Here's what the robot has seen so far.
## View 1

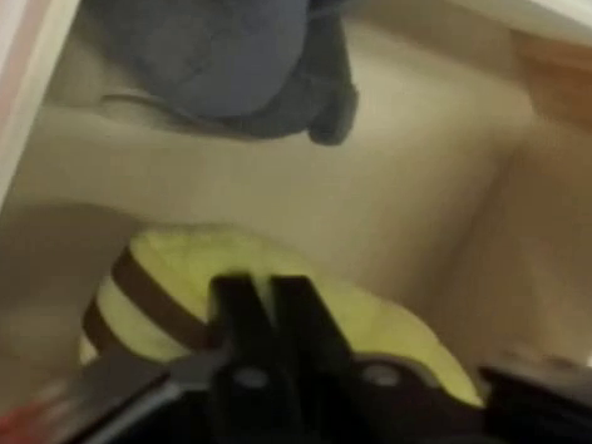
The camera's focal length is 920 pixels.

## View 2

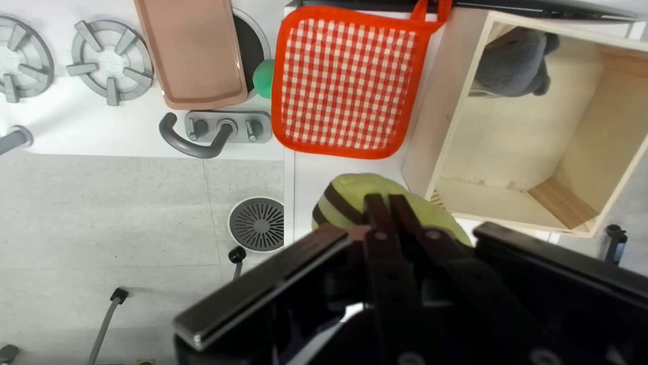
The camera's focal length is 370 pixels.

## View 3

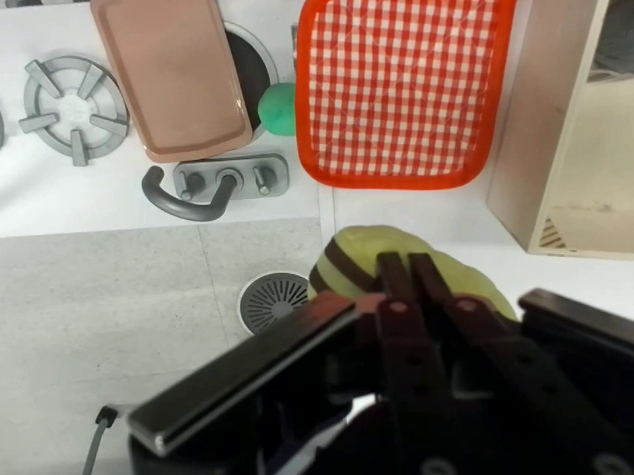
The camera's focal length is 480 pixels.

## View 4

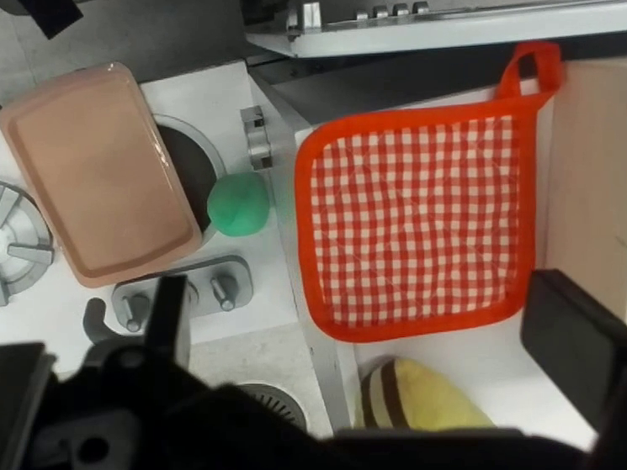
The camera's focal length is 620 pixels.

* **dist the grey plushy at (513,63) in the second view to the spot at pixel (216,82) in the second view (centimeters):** 53
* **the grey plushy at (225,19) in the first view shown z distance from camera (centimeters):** 16
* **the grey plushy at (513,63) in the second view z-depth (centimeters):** 22
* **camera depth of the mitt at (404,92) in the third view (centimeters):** 26
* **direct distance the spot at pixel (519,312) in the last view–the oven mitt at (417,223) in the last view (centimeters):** 7
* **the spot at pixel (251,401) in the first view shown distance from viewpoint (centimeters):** 12
